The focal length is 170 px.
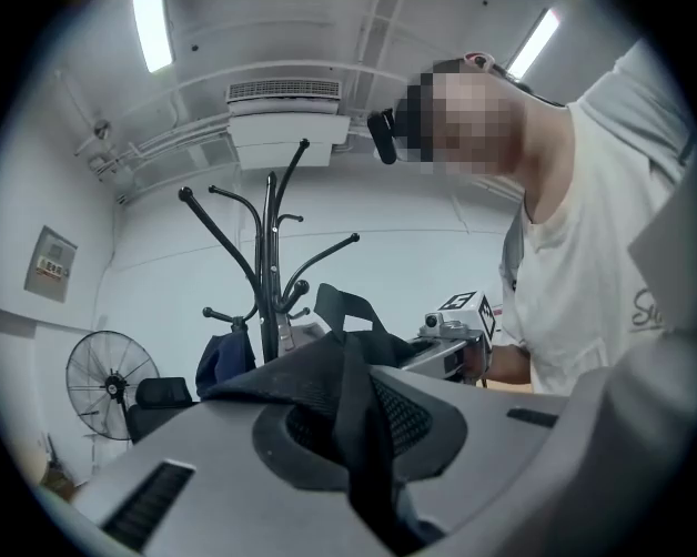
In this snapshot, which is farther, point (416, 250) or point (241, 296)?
point (416, 250)

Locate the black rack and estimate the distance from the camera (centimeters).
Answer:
[271, 243], 33.4 centimeters

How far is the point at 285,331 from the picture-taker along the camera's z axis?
28.0cm

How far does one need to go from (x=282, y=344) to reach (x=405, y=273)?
4.711 ft

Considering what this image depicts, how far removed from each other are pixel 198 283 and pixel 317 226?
1173 mm

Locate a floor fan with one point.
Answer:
(109, 383)

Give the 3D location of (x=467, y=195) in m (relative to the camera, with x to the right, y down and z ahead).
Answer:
(1.945, -1.351, 2.227)

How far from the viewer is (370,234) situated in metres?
1.560

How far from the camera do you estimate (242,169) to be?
136.4 centimetres

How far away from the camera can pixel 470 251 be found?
1872 millimetres

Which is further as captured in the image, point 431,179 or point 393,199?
point 431,179

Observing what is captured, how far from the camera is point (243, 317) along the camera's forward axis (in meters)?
0.280

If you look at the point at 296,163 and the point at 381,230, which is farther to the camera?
the point at 381,230

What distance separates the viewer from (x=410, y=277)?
1529 millimetres

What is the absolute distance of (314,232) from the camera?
1451 mm

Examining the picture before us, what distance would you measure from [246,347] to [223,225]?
5.257 feet

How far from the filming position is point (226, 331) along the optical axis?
109.9cm

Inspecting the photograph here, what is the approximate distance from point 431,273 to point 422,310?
15.86 inches

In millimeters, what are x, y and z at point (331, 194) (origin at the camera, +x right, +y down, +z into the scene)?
(-176, -857, 1598)
